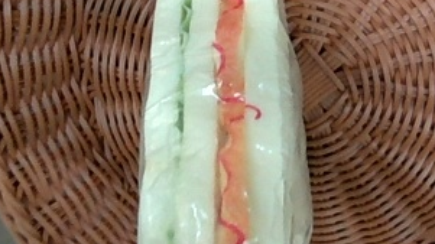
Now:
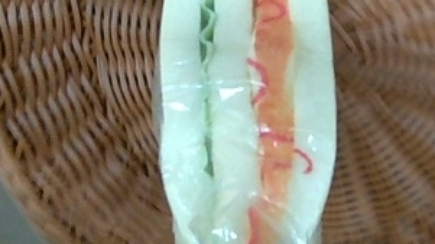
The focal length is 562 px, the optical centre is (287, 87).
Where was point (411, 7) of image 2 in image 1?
[396, 50]
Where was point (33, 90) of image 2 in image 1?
[34, 132]
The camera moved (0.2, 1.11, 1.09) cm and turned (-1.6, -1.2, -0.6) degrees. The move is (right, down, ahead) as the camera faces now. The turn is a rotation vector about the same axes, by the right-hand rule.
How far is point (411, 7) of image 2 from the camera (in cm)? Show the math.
In image 1: (396, 50)
Lens distortion: small
Corrected for the turn = (396, 50) rotated by (1.6, 1.2, 0.6) degrees = (409, 35)
Parallax in y = 35 - 7 = 28 px
Pixels from centre = 35 - 87 = -52 px
Depth = (focal length * move down - pixels from centre * move ahead) / parallax = (562 * 1.11 - (-52) * 1.09) / 28 = (623.82 - (-56.68)) / 28 = 680.5 / 28 = 24.3 cm
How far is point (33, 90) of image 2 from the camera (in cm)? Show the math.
In image 1: (34, 132)
Lens distortion: small
Corrected for the turn = (34, 132) rotated by (1.6, 1.2, 0.6) degrees = (48, 113)
Parallax in y = 113 - 90 = 23 px
Pixels from centre = 113 - 87 = 26 px
Depth = (focal length * move down - pixels from centre * move ahead) / parallax = (562 * 1.11 - 26 * 1.09) / 23 = (623.82 - 28.34) / 23 = 595.48 / 23 = 25.9 cm
